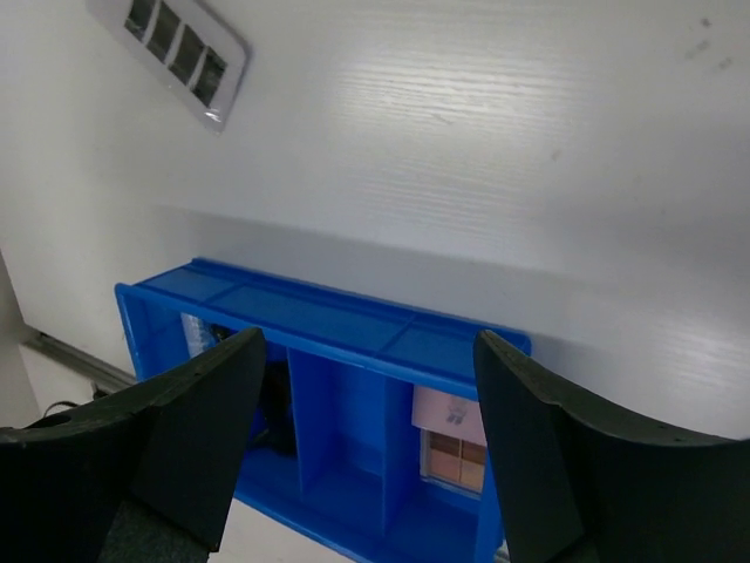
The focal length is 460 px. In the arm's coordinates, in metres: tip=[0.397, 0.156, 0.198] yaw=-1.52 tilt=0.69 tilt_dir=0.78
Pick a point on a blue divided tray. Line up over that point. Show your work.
Blue divided tray: at (353, 492)
Where the gripper would land: (512, 217)
Error right in the picture: about -0.110 m
Error up in the picture: about -0.262 m
Picture right, in the arm's axes = (cos(yaw), sin(yaw)) = (cos(-1.52), sin(-1.52)) = (0.051, -0.999)
Picture up, in the arm's axes = (-sin(yaw), cos(yaw)) = (0.999, 0.051)
Move = error right * picture right + error up * picture up = -0.110 * (0.051, -0.999) + (-0.262) * (0.999, 0.051) = (-0.267, 0.097) m
Target = tip + move = (0.397, 0.156) + (-0.267, 0.097) = (0.130, 0.253) m
Distance to move = sqrt((-0.267)^2 + 0.097^2) = 0.284 m
Lined up already (within 0.02 m)? 0.284 >= 0.02, so no
